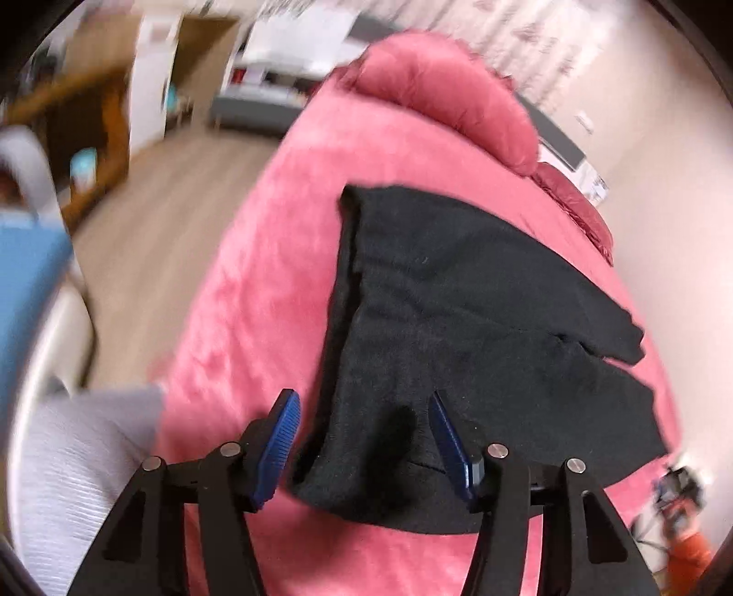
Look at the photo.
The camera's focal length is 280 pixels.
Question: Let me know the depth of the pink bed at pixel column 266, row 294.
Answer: Its depth is about 22.0 cm.

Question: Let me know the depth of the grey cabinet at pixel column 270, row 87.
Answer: Its depth is about 112.3 cm.

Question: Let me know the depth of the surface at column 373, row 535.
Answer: Its depth is about 13.5 cm.

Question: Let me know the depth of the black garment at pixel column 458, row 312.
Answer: Its depth is about 23.1 cm.

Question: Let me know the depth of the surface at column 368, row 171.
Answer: Its depth is about 38.4 cm.

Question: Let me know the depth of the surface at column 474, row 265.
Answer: Its depth is about 28.8 cm.

